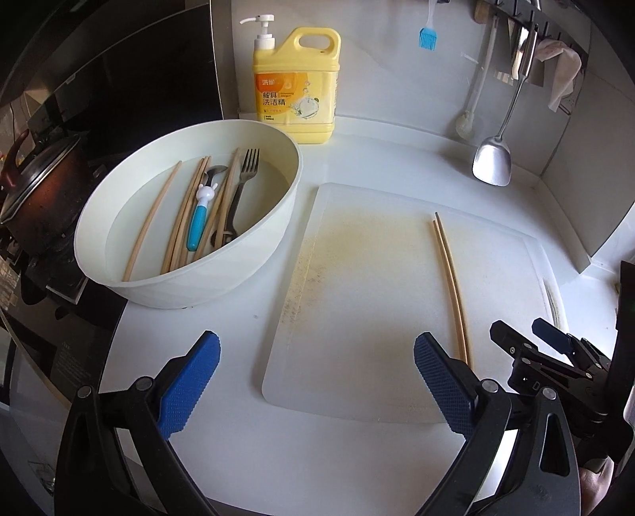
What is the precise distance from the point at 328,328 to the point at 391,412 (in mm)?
89

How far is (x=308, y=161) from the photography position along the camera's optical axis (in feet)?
1.187

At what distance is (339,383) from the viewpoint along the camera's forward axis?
0.575ft

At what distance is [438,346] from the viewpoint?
0.089 metres

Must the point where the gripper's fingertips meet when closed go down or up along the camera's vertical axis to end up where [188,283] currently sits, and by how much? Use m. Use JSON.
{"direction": "up", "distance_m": 0.021}

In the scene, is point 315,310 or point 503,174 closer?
point 315,310

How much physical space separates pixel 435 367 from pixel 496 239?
0.951ft

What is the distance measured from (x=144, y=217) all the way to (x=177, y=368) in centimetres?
27.0

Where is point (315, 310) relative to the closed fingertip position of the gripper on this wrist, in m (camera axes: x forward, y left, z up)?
(0.080, 0.001, -0.004)

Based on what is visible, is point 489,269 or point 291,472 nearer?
point 291,472

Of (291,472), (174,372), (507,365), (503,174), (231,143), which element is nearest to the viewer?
(174,372)

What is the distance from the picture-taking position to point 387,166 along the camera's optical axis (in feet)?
1.206

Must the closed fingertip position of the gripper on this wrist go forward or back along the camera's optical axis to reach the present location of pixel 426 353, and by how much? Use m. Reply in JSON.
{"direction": "back", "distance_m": 0.037}

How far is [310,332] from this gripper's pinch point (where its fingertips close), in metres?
0.072

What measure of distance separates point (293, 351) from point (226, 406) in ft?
0.250

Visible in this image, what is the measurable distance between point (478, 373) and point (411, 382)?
7.2 cm

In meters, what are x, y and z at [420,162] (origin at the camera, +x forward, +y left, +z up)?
(0.388, -0.188, 0.189)

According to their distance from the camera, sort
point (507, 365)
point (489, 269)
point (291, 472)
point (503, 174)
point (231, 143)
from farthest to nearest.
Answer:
point (503, 174), point (231, 143), point (489, 269), point (507, 365), point (291, 472)

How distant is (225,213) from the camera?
246 mm

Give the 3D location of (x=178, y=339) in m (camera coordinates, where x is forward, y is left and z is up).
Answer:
(0.197, 0.131, -0.070)

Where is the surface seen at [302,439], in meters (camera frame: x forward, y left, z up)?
(0.155, 0.012, -0.135)

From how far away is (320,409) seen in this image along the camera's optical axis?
6.44 inches

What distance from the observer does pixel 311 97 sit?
31.7 centimetres

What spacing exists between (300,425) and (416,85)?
0.526 m

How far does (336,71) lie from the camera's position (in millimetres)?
286

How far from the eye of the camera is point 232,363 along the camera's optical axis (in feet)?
0.621

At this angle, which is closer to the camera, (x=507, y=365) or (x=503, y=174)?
(x=507, y=365)
